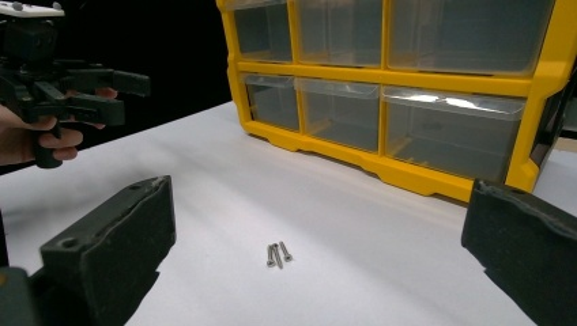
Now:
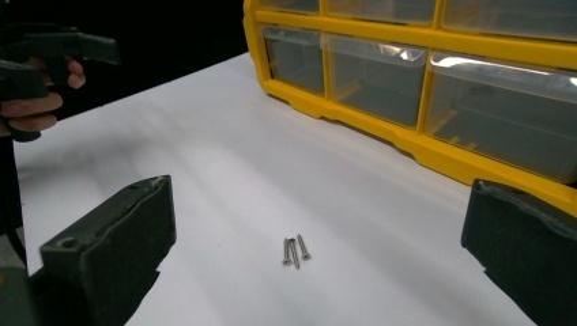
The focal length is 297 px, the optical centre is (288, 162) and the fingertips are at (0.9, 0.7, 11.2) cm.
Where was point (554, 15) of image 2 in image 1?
[471, 59]
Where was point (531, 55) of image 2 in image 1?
[456, 84]
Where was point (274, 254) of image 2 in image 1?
[258, 259]
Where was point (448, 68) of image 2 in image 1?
[397, 98]
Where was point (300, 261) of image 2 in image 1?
[282, 262]
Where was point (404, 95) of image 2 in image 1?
[367, 128]
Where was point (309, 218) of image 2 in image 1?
[289, 229]
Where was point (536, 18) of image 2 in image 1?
[456, 59]
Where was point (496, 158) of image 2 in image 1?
[446, 171]
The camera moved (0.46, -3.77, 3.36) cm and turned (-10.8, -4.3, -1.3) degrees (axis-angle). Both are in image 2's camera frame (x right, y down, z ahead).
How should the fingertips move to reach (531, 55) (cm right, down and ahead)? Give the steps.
In image 1: (456, 84)
Lens distortion: small
Without the rotation = (456, 84) rotated by (10.8, 4.3, 1.3) degrees = (503, 19)
Parallax in y = 19 - 55 = -36 px
Pixels from centre = 19 - 162 = -143 px
Depth = (focal length * move down - pixels from centre * move ahead) / parallax = (297 * (-3.77) - (-143) * 3.36) / (-36) = (-1119.69 - (-480.48)) / (-36) = -639.21 / (-36) = 17.8 cm
Right of the camera ~ 14.7 cm
Down from the camera ~ -6.5 cm
Offset = (right, down, depth) - fingertips = (14.7, -6.5, 17.8) - (0.9, 0.7, 11.2) = (13.8, -7.2, 6.6) cm
Between the fingers? no
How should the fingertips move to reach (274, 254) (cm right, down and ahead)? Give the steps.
In image 1: (258, 259)
Lens distortion: small
Without the rotation = (258, 259) rotated by (10.8, 4.3, 1.3) degrees = (280, 199)
Parallax in y = 199 - 254 = -55 px
Pixels from centre = 199 - 162 = 37 px
Depth = (focal length * move down - pixels from centre * move ahead) / parallax = (297 * (-3.77) - 37 * 3.36) / (-55) = (-1119.69 - 124.32) / (-55) = -1244.01 / (-55) = 22.6 cm
Right of the camera = (x - centre x) * depth / focal length = (274 - 288) * 22.6 / 297 = -1.1 cm
Down from the camera = (y - centre y) * depth / focal length = (254 - 162) * 22.6 / 297 = 7.0 cm
Offset = (right, down, depth) - fingertips = (-1.1, 7.0, 22.6) - (0.9, 0.7, 11.2) = (-2.0, 6.3, 11.4) cm
Between the fingers? no
